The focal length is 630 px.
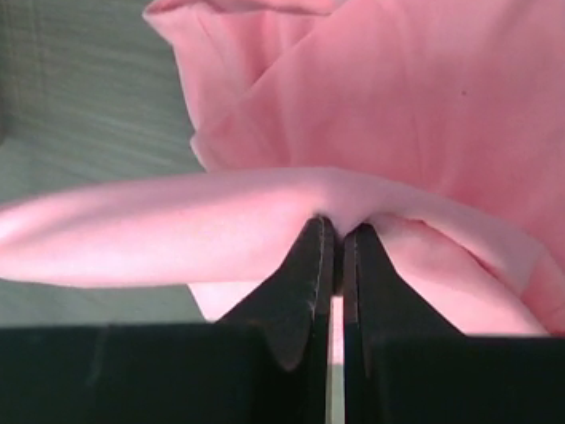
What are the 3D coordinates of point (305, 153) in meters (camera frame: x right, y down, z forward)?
(0.012, -0.030, 0.315)

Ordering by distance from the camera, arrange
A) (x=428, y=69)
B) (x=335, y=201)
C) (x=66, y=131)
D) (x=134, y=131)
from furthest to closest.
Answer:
(x=66, y=131), (x=134, y=131), (x=428, y=69), (x=335, y=201)

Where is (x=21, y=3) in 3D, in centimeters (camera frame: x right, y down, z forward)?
(-19.2, -15.5, 47.2)

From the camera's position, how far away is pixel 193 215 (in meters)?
0.19

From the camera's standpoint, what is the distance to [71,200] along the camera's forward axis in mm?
237

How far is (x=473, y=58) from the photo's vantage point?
0.25 metres

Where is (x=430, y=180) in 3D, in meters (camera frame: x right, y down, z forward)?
(0.067, -0.014, 0.278)

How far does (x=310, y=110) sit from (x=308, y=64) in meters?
0.02

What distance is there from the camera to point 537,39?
0.23 m

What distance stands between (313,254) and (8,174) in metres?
0.53

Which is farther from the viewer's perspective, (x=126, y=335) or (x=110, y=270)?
(x=110, y=270)

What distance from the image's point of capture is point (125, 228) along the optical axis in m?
0.21

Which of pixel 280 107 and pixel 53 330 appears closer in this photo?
pixel 53 330

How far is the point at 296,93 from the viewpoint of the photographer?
0.31 m

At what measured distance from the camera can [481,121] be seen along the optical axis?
0.26 m

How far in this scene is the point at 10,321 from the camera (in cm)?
68.1

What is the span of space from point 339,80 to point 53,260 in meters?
0.15

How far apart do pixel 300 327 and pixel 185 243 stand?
11.5 centimetres

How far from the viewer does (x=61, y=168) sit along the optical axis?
512 millimetres

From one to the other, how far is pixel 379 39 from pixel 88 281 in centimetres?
15.7

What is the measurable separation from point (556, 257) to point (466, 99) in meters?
0.07

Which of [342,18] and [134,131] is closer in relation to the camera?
[342,18]

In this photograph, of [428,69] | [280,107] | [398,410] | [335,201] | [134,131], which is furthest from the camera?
[134,131]
